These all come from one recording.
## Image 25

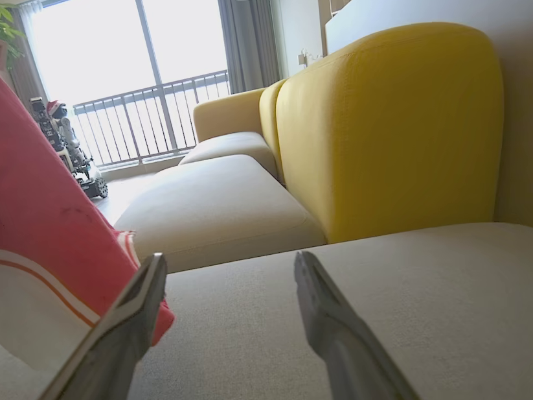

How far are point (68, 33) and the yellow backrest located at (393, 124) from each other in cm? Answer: Roughly 346 cm
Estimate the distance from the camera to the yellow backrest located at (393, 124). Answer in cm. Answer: Roughly 55 cm
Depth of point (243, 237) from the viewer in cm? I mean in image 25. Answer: Roughly 69 cm
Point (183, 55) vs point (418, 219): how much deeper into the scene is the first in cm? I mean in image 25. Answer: Roughly 241 cm
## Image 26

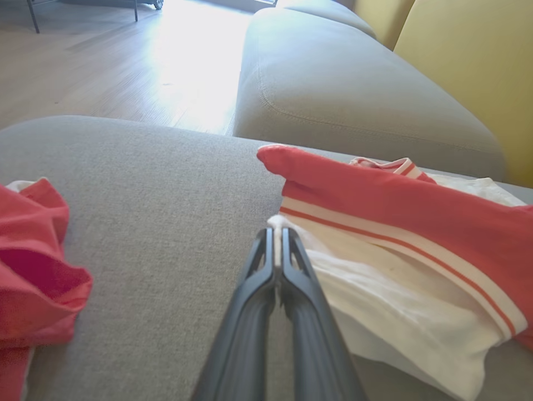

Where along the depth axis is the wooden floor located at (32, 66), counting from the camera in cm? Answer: Roughly 105 cm
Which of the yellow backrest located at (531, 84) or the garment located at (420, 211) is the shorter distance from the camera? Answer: The garment
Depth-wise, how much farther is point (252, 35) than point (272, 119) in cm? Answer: Roughly 33 cm
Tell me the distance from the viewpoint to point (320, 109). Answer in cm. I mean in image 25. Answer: Roughly 64 cm
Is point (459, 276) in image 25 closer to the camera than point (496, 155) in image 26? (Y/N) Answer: Y
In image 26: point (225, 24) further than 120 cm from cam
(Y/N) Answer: Y
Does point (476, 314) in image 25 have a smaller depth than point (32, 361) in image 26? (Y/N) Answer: N
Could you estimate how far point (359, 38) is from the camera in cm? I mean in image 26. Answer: Roughly 96 cm
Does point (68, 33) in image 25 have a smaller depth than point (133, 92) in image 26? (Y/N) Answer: N
